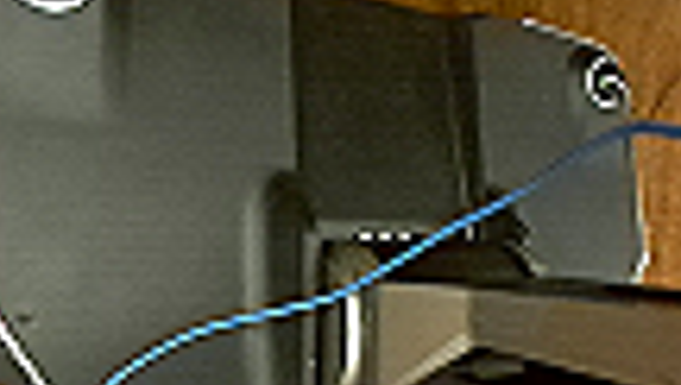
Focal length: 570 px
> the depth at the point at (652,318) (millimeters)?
192 mm.
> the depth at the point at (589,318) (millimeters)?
220 mm.
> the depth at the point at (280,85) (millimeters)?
467 mm.
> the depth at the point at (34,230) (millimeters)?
387 mm.
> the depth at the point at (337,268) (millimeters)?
395 mm.
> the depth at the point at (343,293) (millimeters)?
363 mm.
